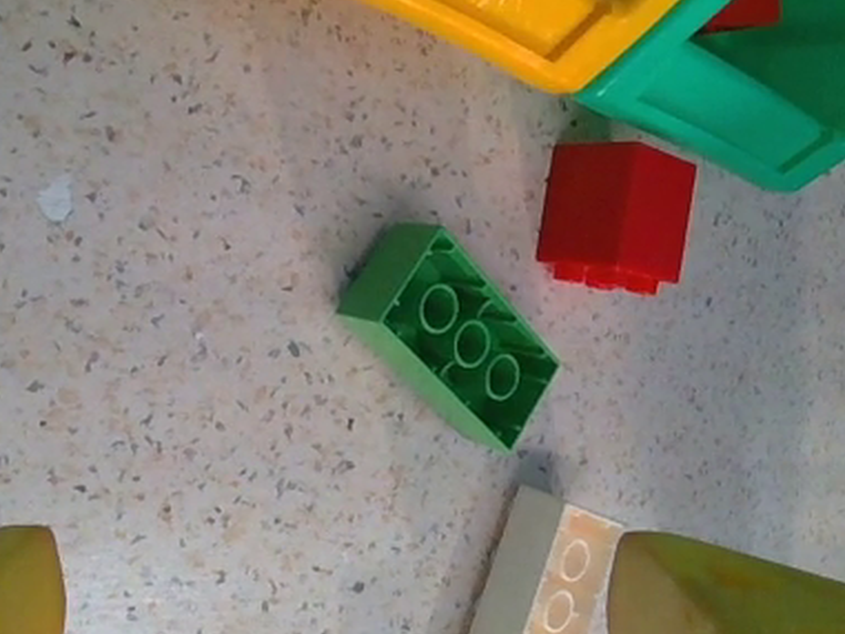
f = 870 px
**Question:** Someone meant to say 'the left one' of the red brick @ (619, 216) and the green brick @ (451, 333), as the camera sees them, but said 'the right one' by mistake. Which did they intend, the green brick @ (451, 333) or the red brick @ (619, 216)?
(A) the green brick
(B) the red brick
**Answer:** A

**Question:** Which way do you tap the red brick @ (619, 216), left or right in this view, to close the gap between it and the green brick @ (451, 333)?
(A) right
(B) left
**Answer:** B

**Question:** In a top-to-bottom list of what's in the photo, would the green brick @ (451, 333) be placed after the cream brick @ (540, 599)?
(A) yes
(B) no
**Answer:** B

